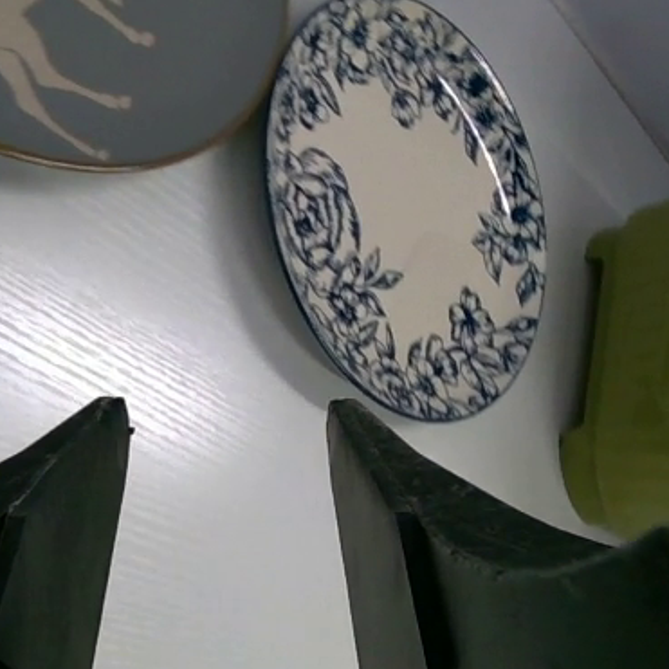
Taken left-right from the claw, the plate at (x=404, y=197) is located 85 millimetres to the right.
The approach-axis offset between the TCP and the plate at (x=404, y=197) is 199 millimetres.
